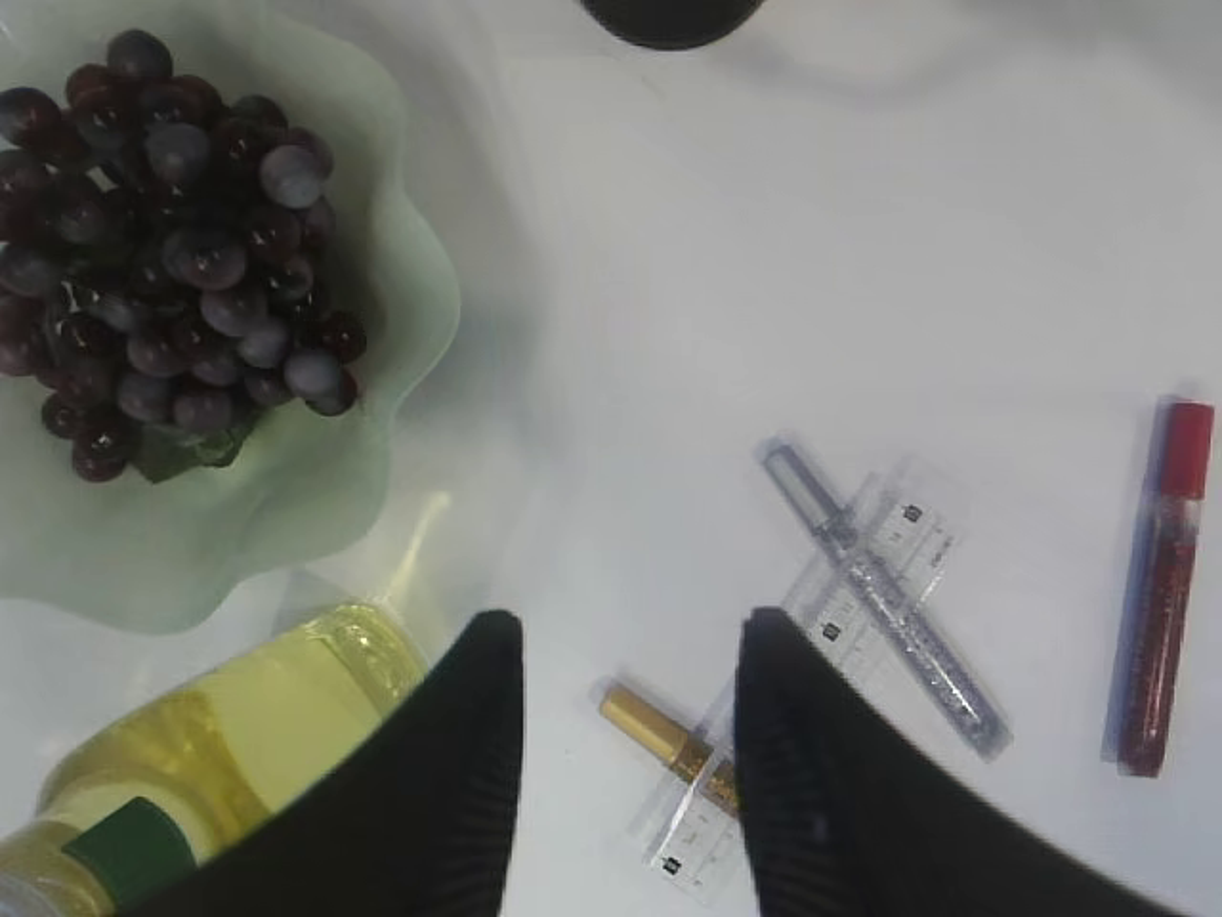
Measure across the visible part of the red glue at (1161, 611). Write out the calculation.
Actual span ≈ 12.8 cm
Opposite edges: (1138, 774), (1191, 403)
Apparent span = √((1191 − 1138)² + (774 − 403)²) = 375 px
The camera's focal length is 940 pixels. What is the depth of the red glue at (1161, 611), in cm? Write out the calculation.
Depth = focal length × actual span ÷ apparent span = 940 × 12.8 ÷ 375 = 32.1 cm
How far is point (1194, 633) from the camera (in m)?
0.330
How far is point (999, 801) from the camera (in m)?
0.336
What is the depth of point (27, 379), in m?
0.353
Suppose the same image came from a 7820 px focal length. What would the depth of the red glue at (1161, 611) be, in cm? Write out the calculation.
Depth = focal length × actual span ÷ apparent span = 7820 × 12.8 ÷ 375 = 266.9 cm
